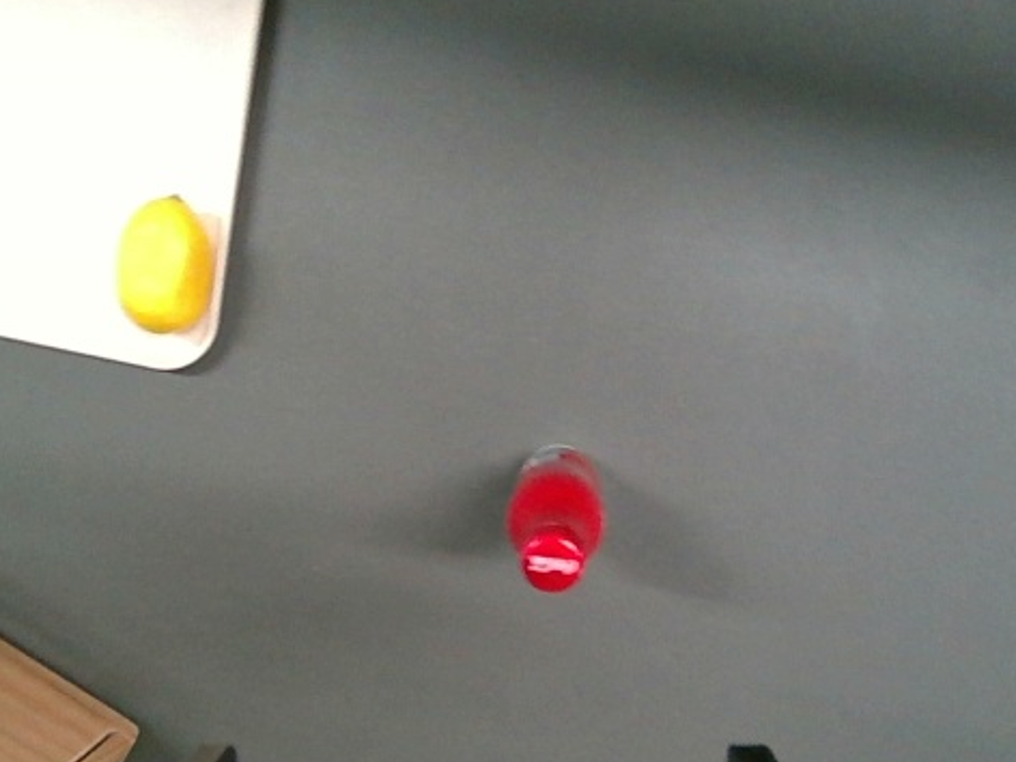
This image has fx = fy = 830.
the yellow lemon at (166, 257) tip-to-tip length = 0.081 m
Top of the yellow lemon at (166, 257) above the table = 0.046 m
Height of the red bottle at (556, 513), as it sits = 0.186 m
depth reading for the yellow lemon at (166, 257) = 0.491 m
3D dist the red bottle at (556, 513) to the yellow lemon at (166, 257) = 0.286 m
